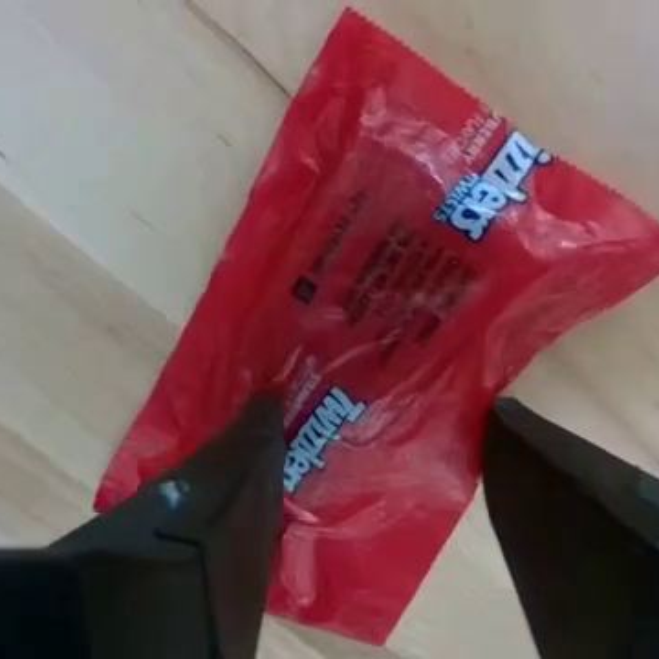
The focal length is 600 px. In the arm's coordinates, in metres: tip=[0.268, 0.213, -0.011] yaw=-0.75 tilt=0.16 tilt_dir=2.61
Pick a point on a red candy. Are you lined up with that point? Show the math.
Red candy: at (396, 330)
Spot straight below the gripper: (397, 428)
Error right in the image ≈ 0.000 m
Error up in the image ≈ 0.025 m
Image right, in the arm's axes = (cos(yaw), sin(yaw)) = (cos(-0.75), sin(-0.75)) = (0.732, -0.682)
Image up, in the arm's axes = (-sin(yaw), cos(yaw)) = (0.682, 0.732)
Move = error right × image right + error up × image up = 0.000 × (0.732, -0.682) + 0.025 × (0.682, 0.732) = (0.017, 0.018) m
New position = tip + move = (0.268, 0.213) + (0.017, 0.018) = (0.285, 0.231) m
Length of the move = √(0.017² + 0.018²) = 0.025 m
Lined up (within 0.02 m)? 0.025 ≥ 0.02, so no
